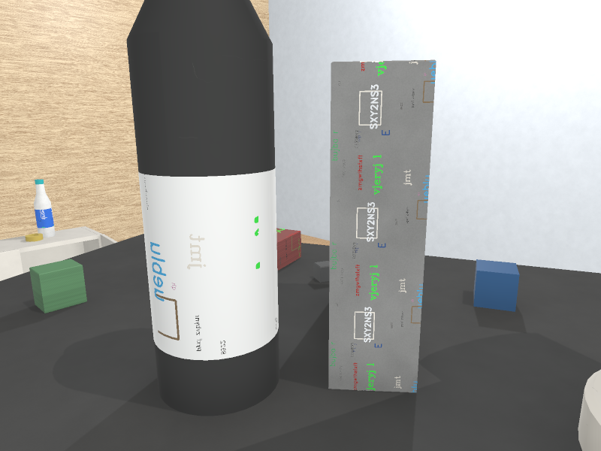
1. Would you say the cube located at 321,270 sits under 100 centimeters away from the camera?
Yep
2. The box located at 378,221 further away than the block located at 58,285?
Nope
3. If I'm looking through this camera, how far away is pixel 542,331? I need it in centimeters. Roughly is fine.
About 40 centimeters
